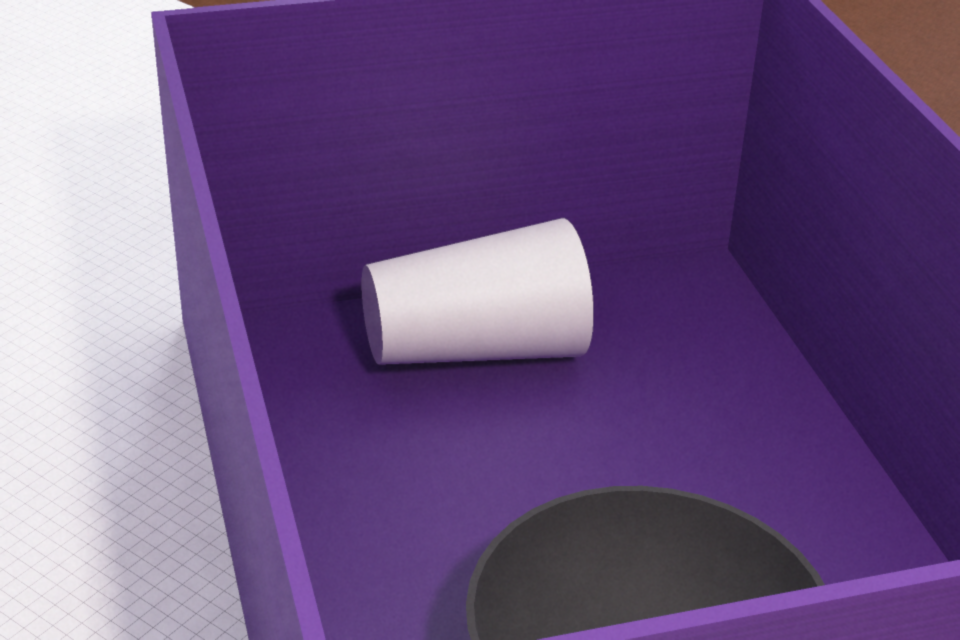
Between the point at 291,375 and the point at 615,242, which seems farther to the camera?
the point at 615,242

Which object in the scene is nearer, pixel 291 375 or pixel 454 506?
pixel 454 506

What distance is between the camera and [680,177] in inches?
32.72

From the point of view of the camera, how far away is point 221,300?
53.2 centimetres

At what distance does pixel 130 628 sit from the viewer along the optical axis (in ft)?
2.098

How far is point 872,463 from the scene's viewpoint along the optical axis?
28.67 inches

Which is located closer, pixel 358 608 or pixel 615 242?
pixel 358 608

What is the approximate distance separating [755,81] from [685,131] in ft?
0.141

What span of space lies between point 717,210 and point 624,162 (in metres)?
0.067

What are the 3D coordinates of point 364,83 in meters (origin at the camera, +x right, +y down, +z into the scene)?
(-0.054, -0.111, 0.749)

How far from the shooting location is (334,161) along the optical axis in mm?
770

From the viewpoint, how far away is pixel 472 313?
2.415ft

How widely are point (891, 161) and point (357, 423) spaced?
26.7 centimetres

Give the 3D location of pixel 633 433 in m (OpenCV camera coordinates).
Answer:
(0.071, 0.053, 0.741)

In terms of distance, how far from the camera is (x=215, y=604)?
651 mm

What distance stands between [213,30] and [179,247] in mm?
101

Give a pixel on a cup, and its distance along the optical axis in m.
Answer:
(482, 299), 0.736 m

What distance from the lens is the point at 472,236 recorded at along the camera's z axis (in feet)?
2.682
